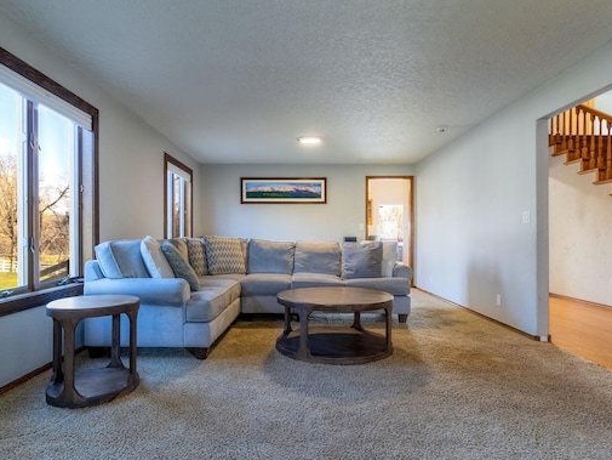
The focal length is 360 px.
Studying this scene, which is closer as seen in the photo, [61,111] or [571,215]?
[61,111]

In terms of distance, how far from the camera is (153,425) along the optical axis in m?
1.74

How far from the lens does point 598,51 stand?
2.67 metres

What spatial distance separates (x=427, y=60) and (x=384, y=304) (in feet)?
6.11

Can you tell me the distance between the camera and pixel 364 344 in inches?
120

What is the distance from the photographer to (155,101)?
3.56 meters

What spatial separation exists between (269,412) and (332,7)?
227cm

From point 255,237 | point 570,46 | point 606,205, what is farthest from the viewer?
point 255,237

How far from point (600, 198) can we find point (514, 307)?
2.58 m

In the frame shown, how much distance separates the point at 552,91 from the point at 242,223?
4837mm

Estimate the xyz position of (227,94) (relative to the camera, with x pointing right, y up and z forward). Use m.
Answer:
(-0.73, 1.25, 3.40)

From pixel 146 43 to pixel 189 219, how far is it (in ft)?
12.4

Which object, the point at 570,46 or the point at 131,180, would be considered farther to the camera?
the point at 131,180

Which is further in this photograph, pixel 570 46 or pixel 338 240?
pixel 338 240

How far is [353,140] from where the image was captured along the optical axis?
5018 millimetres

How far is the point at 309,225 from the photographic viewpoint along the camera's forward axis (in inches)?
263

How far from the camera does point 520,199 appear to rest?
11.6 feet

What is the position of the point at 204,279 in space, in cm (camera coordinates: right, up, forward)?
(-112, -55, 397)

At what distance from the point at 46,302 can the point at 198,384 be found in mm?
1252

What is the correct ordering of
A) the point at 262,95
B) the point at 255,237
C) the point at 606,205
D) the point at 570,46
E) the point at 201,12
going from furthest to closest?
the point at 255,237 > the point at 606,205 > the point at 262,95 > the point at 570,46 > the point at 201,12

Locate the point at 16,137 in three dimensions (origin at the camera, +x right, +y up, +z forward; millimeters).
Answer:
(-1953, 619, 2421)

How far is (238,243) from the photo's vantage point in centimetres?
476

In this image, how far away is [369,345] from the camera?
2996mm
